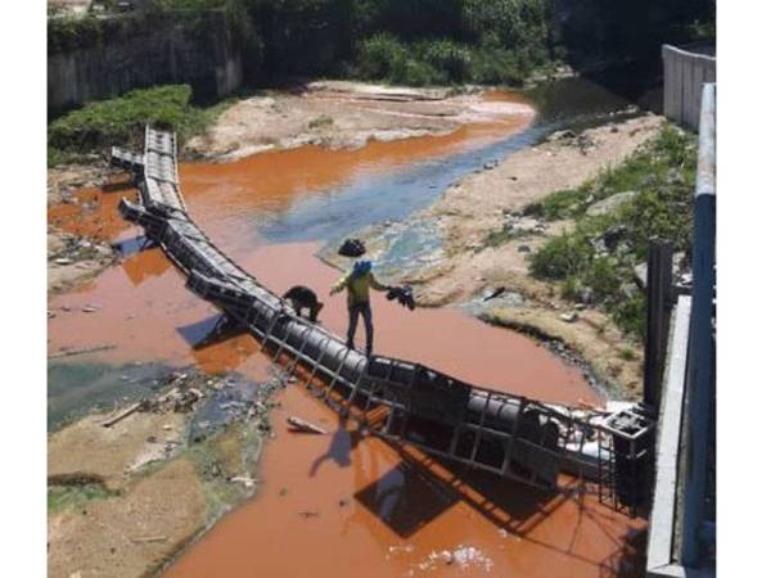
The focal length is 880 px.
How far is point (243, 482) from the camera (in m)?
10.098
